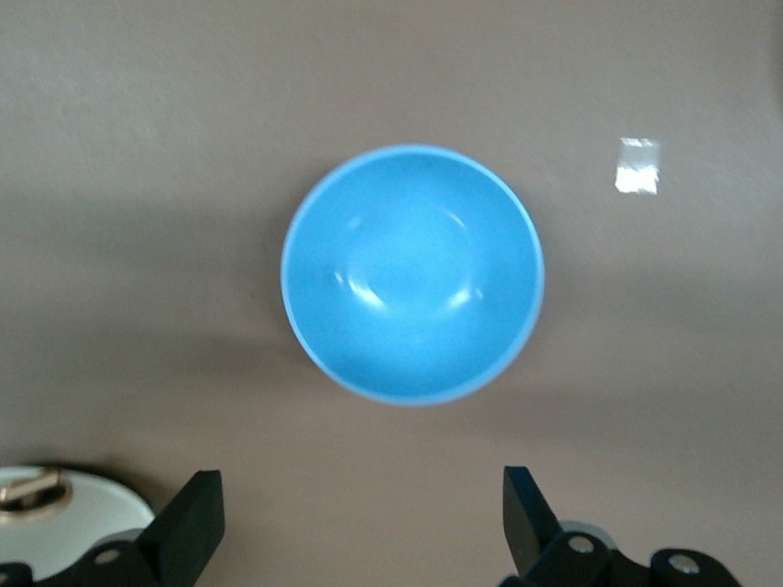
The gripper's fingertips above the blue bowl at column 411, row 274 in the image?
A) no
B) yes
A
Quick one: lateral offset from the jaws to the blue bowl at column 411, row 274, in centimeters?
2.0 cm right
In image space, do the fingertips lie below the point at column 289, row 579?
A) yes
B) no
B
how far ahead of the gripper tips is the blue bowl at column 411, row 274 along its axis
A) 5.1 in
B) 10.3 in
A
